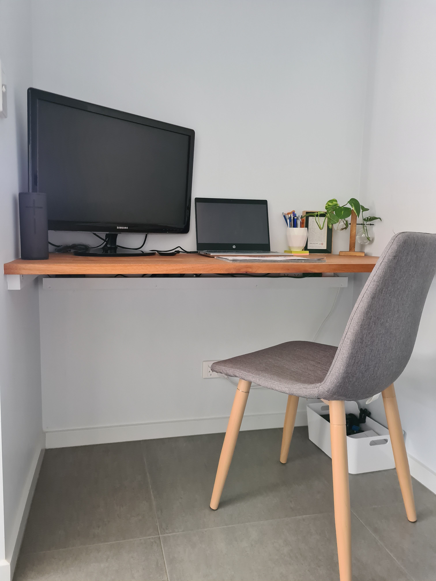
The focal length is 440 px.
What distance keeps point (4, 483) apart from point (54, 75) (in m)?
1.32

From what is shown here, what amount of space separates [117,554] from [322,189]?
1.52 m

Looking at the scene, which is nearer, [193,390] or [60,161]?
[60,161]

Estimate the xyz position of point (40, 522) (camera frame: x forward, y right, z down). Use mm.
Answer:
(1270, -517, 675)

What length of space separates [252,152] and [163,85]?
425mm

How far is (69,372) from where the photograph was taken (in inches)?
66.7

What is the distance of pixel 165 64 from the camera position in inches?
64.6

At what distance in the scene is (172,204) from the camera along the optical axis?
63.7 inches

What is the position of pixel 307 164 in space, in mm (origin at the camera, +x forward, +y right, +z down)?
(1842, 376, -533)

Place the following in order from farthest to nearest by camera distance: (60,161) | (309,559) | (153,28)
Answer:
1. (153,28)
2. (60,161)
3. (309,559)

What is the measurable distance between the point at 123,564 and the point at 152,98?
4.99ft

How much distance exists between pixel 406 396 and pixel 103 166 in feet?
4.45

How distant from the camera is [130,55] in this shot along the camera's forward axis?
63.2 inches

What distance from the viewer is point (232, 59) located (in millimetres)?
1713

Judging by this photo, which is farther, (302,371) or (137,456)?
(137,456)

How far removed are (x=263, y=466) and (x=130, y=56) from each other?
5.21ft

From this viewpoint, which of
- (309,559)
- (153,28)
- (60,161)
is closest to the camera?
(309,559)

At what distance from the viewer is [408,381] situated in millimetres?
1608

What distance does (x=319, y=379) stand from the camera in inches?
46.8

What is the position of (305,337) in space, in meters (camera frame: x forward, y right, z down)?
(1.92, 0.38, 0.21)

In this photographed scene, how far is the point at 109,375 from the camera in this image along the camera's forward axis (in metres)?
1.73

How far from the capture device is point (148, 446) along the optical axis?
5.69ft

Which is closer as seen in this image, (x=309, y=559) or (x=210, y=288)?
(x=309, y=559)
